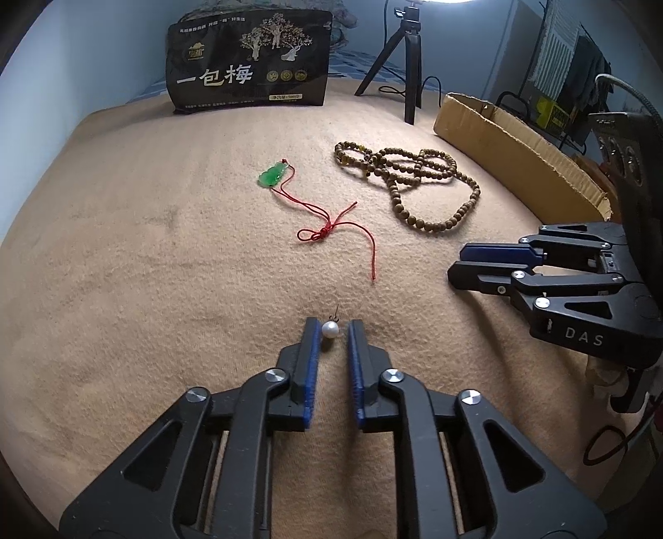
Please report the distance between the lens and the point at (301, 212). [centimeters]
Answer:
approx. 16.9 centimeters
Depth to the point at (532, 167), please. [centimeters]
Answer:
approx. 19.6 centimeters
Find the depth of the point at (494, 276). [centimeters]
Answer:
approx. 12.4 centimeters
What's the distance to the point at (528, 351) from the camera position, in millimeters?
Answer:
approx. 122 millimeters
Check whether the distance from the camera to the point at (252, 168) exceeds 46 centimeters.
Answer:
no
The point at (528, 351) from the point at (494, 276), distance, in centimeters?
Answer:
approx. 6.1 centimeters
